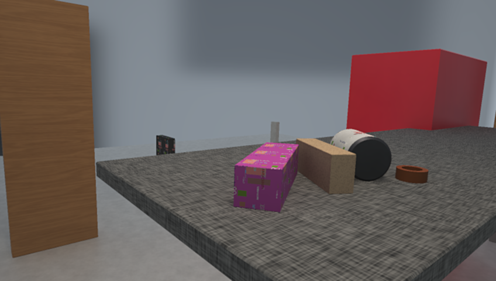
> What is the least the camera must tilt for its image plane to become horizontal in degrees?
81°
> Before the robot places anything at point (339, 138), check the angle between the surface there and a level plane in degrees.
51°
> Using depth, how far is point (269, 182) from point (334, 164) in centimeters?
11.9 cm
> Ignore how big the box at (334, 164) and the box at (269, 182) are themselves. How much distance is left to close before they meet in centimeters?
0.8 cm
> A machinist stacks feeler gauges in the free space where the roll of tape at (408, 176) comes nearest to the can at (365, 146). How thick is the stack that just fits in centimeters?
2.4 cm
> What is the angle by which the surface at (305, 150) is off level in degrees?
90°
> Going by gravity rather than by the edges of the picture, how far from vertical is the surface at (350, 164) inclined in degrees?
0°
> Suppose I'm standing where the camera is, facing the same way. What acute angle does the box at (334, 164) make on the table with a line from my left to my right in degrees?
79°
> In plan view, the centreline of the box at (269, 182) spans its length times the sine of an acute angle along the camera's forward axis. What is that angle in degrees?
75°
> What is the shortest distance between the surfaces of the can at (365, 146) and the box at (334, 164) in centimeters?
1.9 cm
